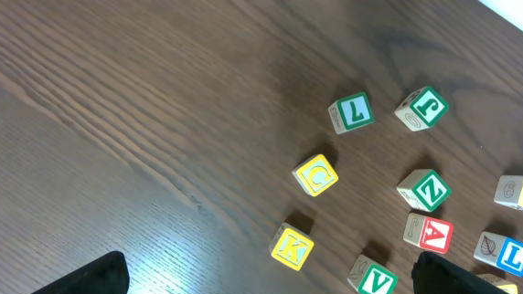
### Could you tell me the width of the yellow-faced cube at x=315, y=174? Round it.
~3 cm

